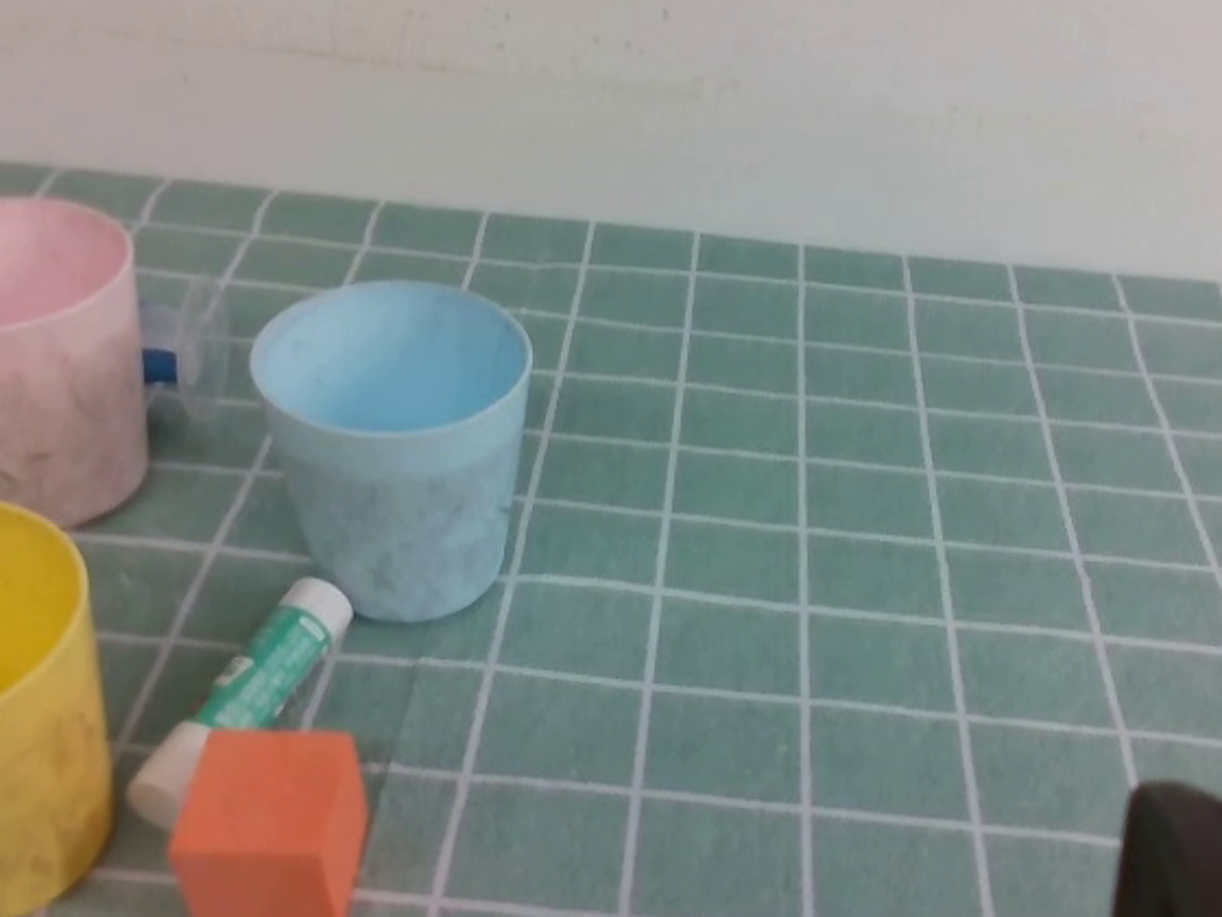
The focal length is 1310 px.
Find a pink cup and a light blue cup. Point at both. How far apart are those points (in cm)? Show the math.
Pink cup: at (73, 424), depth ≈ 41.2 cm
Light blue cup: at (393, 380), depth ≈ 42.5 cm
Gap across the image ≈ 9.7 cm
Depth gap = 42.5 - 41.2 = 1.3 cm
Distance = √(gap across the image² + depth gap²) = √(9.7² + 1.3²) = 9.8 cm
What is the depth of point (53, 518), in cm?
43.3
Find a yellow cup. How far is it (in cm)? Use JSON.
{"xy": [53, 752], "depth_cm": 30.3}
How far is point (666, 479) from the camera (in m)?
0.49
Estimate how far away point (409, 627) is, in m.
0.42
